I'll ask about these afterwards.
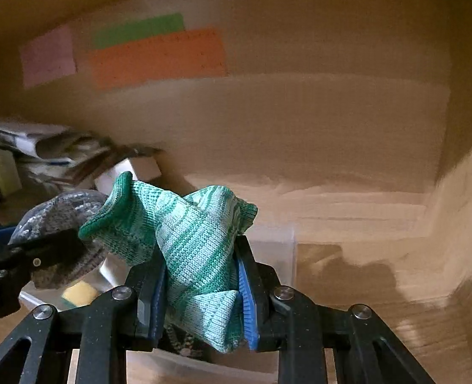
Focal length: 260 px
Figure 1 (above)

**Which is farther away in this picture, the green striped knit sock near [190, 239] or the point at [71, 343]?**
The green striped knit sock near [190, 239].

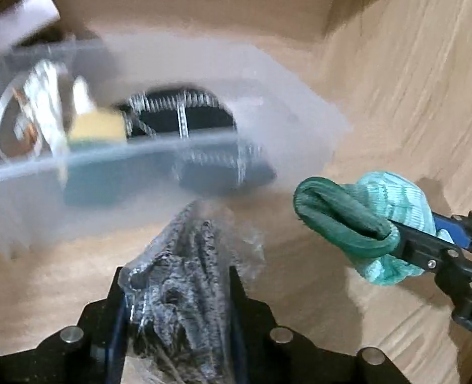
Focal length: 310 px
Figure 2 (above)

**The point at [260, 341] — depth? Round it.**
7 centimeters.

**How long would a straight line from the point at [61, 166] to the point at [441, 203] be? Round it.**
43 centimeters.

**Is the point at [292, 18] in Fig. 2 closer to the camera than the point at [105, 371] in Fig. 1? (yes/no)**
No.

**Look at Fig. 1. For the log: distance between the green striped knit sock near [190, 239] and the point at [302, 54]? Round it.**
27 centimeters.

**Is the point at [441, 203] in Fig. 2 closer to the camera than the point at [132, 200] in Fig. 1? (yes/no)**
No.

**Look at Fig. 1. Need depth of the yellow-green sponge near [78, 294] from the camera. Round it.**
19 centimeters.

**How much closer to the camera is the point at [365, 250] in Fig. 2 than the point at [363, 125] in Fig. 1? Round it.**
16 centimeters.

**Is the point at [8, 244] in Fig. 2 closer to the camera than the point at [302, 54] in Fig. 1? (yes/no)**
Yes.

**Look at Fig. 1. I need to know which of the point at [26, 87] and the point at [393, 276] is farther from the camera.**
The point at [26, 87].

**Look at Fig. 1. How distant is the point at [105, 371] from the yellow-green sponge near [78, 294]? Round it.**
19 centimeters.

